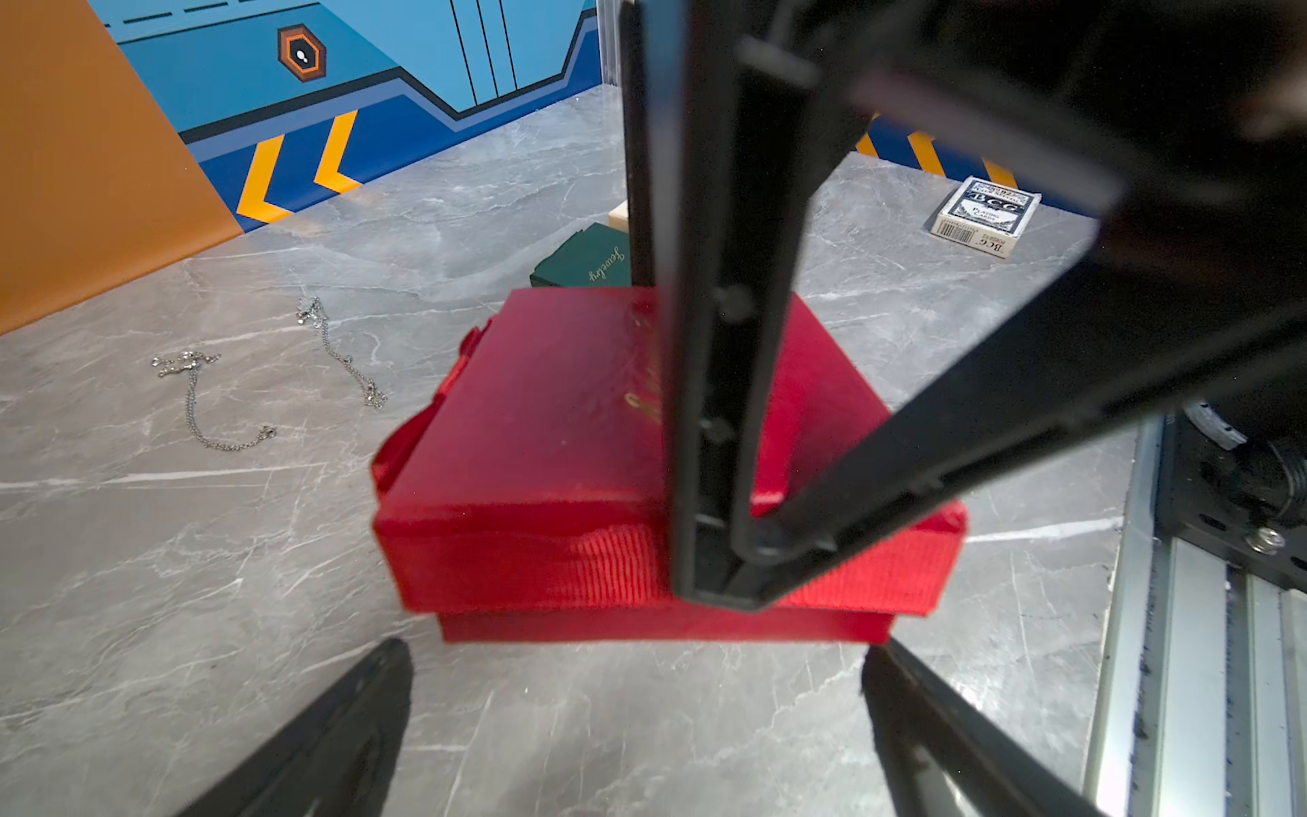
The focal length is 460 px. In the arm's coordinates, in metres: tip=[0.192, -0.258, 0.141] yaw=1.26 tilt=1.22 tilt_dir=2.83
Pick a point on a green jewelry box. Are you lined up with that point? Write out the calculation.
Green jewelry box: at (582, 261)
Going straight down, the gripper lands at: (640, 659)
Offset right in the picture ≈ -0.045 m
Offset up in the picture ≈ 0.285 m
Picture right, in the arm's axes = (cos(yaw), sin(yaw)) = (cos(1.26), sin(1.26)) = (0.306, 0.952)
Picture up, in the arm's axes = (-sin(yaw), cos(yaw)) = (-0.952, 0.306)
Move = offset right · picture right + offset up · picture up = -0.045 · (0.306, 0.952) + 0.285 · (-0.952, 0.306) = (-0.285, 0.044) m
Target = tip + move = (0.192, -0.258) + (-0.285, 0.044) = (-0.093, -0.214) m
Distance to move = √((-0.285)² + 0.044²) = 0.288 m
Lined up (within 0.02 m)? 0.288 ≥ 0.02, so no
